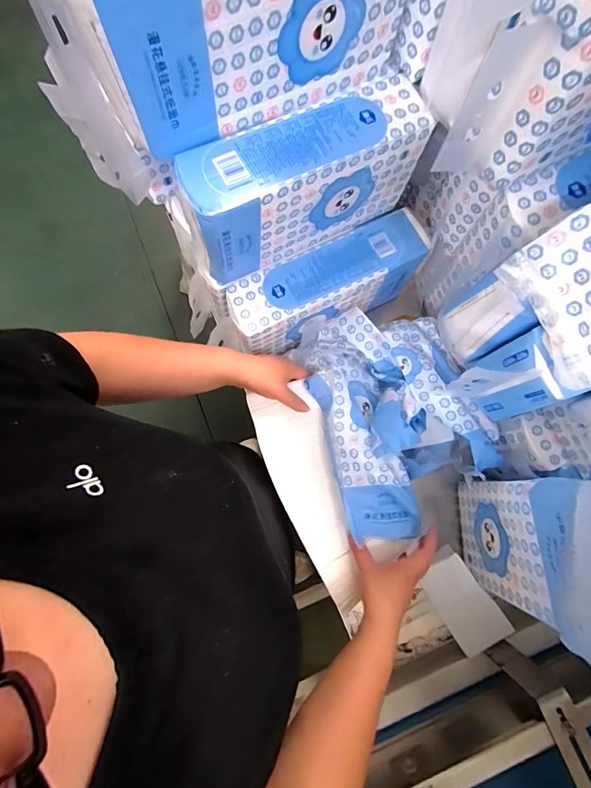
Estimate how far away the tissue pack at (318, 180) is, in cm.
52.3
